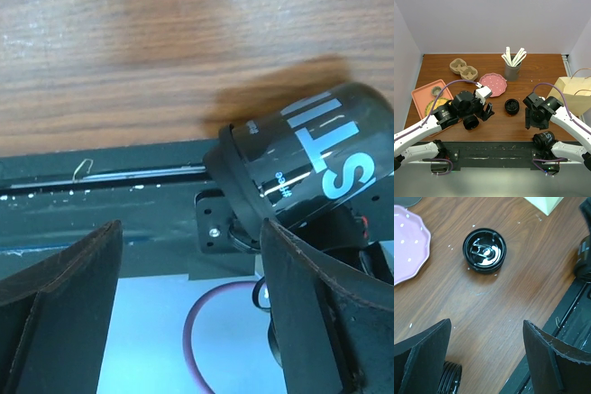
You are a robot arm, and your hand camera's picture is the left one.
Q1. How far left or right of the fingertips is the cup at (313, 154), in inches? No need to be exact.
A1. About 3 in to the right.

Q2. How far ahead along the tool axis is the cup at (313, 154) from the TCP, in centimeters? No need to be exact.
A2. Around 6 cm forward.

